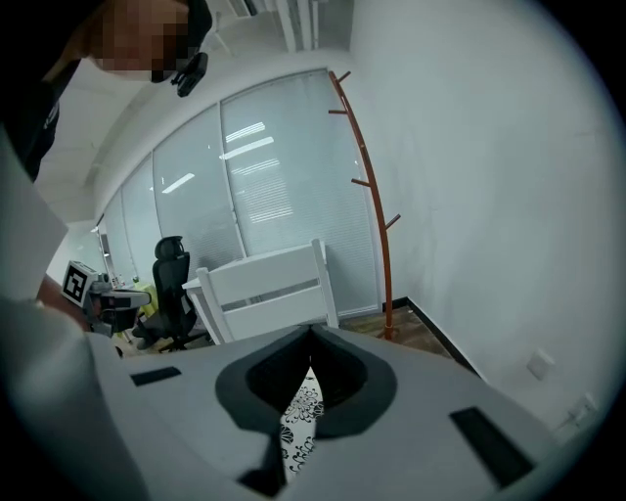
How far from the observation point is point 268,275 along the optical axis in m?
0.396

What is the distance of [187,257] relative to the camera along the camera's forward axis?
3.536 ft

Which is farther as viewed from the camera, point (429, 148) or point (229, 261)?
point (229, 261)

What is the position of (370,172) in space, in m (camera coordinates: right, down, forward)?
(0.252, -0.348, 0.587)

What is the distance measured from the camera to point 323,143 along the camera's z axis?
0.974 m

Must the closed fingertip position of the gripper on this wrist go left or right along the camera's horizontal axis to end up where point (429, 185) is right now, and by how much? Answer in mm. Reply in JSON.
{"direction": "right", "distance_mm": 658}

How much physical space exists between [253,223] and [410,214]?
1.187m

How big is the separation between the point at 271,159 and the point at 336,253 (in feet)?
2.959

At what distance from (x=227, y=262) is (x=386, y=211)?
141.0cm

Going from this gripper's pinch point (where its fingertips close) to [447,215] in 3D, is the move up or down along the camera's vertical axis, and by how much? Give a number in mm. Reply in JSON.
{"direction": "up", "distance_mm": 234}

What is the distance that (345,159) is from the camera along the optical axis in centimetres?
99.4

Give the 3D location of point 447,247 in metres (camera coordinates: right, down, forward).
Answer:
(0.723, -0.022, 0.635)

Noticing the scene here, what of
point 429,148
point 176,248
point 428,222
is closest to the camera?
point 429,148

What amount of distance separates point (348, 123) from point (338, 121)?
77 mm

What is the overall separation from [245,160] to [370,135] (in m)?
1.012

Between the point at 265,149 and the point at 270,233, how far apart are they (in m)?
0.679

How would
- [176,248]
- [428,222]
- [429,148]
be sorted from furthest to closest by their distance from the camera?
[176,248] → [428,222] → [429,148]

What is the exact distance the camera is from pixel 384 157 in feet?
3.151

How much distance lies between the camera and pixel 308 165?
1020mm

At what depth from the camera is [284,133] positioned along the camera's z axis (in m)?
0.968

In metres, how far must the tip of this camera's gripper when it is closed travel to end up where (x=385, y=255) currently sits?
0.650

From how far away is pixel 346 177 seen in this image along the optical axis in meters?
1.024

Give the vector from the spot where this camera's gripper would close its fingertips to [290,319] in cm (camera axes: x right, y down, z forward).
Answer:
(-6.1, 15.6, 31.9)

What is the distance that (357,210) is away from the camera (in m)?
1.074

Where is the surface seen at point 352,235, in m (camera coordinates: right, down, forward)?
(0.304, -0.122, 1.116)

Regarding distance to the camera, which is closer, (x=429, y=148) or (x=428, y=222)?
(x=429, y=148)
